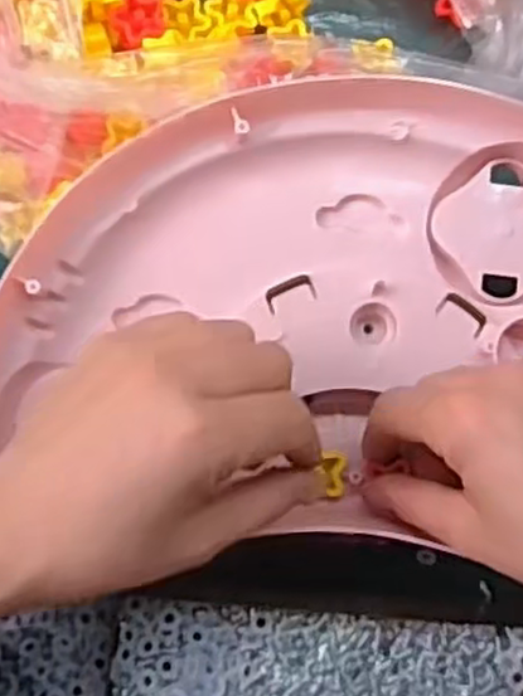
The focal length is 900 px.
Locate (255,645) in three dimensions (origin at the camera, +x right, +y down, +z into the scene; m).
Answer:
(-0.003, 0.129, 0.401)

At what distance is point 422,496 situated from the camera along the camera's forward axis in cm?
37.3

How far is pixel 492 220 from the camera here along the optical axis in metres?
0.414

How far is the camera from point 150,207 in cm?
40.0

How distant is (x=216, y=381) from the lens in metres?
0.309

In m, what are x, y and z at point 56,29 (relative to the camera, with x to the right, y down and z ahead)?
(-0.094, -0.145, 0.402)

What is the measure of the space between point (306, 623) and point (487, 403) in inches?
5.48

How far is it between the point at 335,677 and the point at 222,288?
0.179m

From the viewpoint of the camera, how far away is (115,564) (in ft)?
0.987

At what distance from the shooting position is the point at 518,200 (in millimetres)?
415

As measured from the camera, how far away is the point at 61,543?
29.6 cm

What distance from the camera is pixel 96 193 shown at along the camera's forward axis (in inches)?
15.16

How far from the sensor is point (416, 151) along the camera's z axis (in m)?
0.407

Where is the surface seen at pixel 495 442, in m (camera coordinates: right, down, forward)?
(0.084, 0.033, 0.324)

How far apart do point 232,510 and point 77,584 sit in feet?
0.202

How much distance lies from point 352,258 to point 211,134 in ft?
0.283

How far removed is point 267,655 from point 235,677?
0.017 metres

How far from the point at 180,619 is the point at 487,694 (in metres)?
0.138
